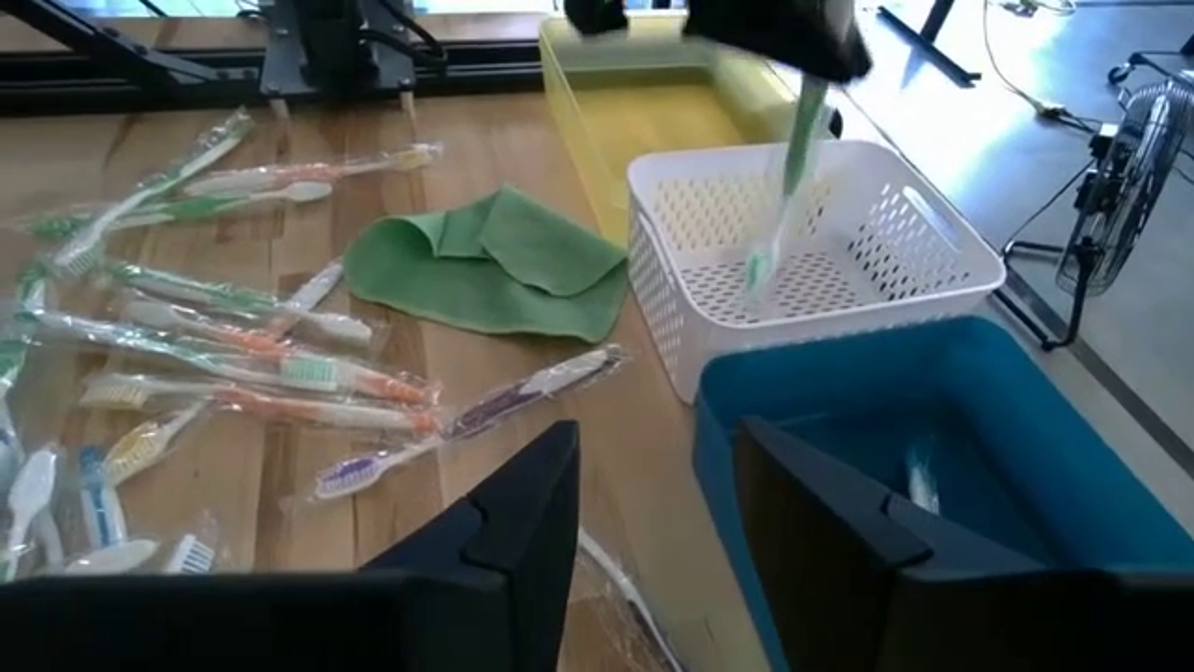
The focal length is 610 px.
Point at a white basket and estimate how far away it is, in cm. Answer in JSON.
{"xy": [888, 264], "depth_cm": 41.8}
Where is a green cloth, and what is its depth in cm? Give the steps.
Position in the image: (491, 267)
Edge pixels: (372, 225), (624, 295)
Apparent size = sqrt((624 - 372)^2 + (295 - 225)^2) = 262 px
Physical size ≈ 17.0 cm
Distance = focal length * physical size / apparent size = 610 * 17.0 / 262 = 39.6 cm
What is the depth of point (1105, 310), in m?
1.76
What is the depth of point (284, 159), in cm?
47.4
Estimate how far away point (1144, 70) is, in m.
2.77
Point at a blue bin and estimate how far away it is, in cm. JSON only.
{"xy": [935, 385], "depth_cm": 36.6}
